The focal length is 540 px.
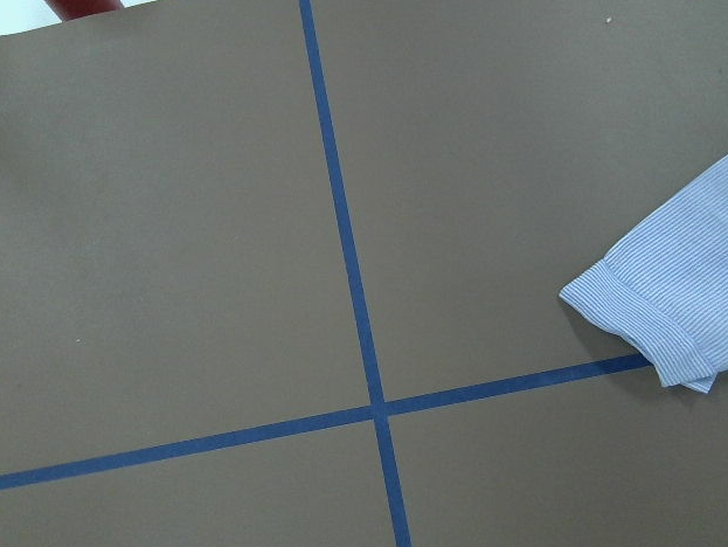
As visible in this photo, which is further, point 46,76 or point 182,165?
point 46,76

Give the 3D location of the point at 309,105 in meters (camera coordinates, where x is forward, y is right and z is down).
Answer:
(0.456, -0.046, -0.140)

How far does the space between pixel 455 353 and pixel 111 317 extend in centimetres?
26.4

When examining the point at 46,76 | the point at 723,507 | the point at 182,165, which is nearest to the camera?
the point at 723,507

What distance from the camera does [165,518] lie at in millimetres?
380

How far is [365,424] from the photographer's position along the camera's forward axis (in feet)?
1.263

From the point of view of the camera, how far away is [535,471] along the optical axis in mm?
368

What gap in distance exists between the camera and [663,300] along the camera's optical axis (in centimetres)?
38.2

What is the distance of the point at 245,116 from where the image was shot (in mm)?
458

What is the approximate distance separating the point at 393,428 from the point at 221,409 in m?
0.125

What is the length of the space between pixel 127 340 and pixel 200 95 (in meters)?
0.214

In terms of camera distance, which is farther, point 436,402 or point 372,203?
point 372,203

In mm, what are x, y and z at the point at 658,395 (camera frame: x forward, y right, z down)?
(375, 204, 85)

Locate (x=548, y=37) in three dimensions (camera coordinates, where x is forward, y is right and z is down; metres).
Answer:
(0.455, 0.155, -0.197)

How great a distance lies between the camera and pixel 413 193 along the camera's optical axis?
428 mm

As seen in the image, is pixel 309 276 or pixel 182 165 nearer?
pixel 309 276

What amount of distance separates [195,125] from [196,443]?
0.257m

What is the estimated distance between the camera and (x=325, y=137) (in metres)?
0.447

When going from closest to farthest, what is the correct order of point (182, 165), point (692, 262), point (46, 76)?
1. point (692, 262)
2. point (182, 165)
3. point (46, 76)

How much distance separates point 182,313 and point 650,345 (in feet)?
1.099

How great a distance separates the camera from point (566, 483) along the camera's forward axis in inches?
14.36

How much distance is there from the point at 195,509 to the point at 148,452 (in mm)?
53

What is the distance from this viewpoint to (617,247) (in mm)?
400
